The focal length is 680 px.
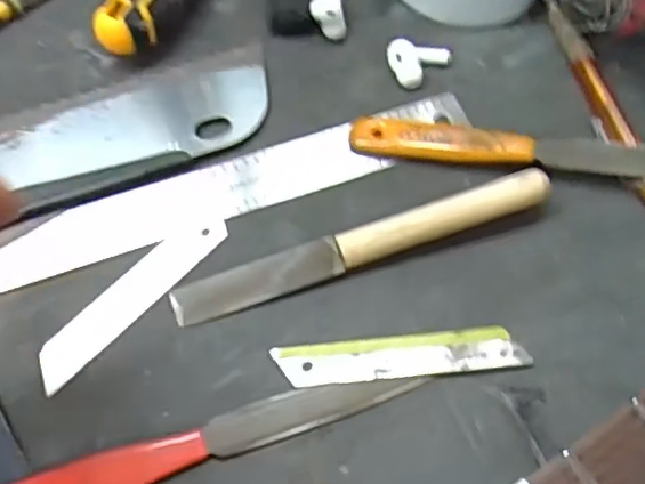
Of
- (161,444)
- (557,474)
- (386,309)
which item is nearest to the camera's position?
(557,474)

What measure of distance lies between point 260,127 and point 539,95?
0.473 feet

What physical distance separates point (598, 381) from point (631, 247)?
2.82 inches

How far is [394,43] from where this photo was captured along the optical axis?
0.341 m

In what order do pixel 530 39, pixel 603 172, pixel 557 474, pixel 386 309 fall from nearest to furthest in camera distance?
pixel 557 474
pixel 386 309
pixel 603 172
pixel 530 39

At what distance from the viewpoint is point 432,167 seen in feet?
1.068

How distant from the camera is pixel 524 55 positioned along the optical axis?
35.6 cm

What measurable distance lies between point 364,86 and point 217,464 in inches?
7.66

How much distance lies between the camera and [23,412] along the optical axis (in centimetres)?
26.8

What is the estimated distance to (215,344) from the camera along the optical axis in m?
0.282

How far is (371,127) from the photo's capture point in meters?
0.329

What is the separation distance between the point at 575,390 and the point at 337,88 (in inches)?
7.15

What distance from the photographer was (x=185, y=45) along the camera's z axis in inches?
13.86

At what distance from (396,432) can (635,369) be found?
0.327 feet

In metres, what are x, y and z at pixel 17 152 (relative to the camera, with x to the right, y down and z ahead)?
(-0.140, -0.041, 0.311)

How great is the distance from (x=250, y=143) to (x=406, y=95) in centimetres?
8.3

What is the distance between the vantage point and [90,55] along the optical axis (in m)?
0.350

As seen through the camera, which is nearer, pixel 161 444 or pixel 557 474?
pixel 557 474

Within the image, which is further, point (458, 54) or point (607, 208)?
point (458, 54)

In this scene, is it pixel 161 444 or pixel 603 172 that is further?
pixel 603 172

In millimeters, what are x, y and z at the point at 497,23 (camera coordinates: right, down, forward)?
(94, -118, 366)

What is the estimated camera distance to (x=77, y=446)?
0.264 metres

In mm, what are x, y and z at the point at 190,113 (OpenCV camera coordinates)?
(-64, -62, 328)
